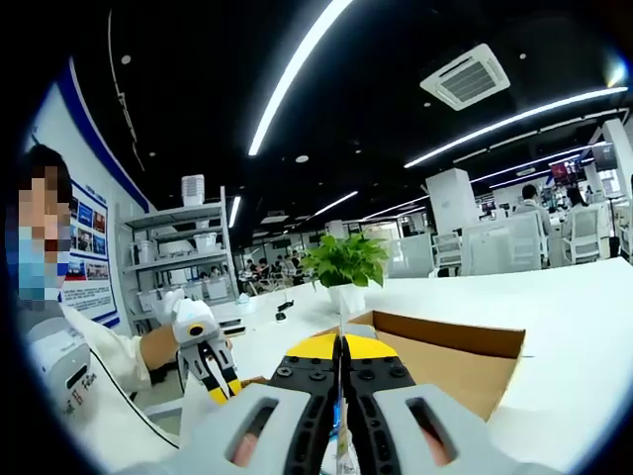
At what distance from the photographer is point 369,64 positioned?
1.561 metres

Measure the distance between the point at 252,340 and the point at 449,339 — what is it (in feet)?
2.171

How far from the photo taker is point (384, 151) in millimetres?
3582

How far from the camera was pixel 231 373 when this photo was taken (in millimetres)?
241

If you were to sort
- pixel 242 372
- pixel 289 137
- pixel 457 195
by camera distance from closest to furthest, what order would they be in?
pixel 242 372 → pixel 289 137 → pixel 457 195

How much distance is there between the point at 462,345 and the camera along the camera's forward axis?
0.760 ft

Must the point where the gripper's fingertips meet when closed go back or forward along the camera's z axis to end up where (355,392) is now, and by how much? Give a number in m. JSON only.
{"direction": "back", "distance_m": 0.071}

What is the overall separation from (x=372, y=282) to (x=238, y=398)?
53.80 inches

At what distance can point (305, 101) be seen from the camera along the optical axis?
205.5 cm

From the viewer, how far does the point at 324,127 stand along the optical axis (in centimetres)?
265.2

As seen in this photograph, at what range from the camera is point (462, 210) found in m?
4.718

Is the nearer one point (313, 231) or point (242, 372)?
point (242, 372)

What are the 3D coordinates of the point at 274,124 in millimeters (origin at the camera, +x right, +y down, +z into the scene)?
(-785, -1544, 2366)

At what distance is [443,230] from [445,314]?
5351 mm

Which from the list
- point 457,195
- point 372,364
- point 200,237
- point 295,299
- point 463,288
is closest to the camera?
point 372,364

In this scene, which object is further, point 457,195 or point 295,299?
point 457,195

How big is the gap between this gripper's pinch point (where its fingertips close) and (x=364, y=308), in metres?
0.769

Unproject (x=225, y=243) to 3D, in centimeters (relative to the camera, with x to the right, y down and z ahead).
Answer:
(-123.5, 3.5, 213.8)

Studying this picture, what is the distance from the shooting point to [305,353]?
0.271ft

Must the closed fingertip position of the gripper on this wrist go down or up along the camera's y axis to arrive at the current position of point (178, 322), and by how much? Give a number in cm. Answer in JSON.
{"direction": "down", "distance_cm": 6.0}

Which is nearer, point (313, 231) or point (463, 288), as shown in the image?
point (463, 288)

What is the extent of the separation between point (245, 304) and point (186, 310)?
128.2 cm

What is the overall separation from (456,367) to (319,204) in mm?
5353

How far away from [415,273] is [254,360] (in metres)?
1.689

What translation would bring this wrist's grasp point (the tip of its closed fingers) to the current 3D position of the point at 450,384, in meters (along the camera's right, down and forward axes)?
(0.124, 0.111, 0.042)

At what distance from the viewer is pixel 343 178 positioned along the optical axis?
14.957 ft

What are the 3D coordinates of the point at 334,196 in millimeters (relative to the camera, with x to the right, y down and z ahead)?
(26, -1167, 5396)
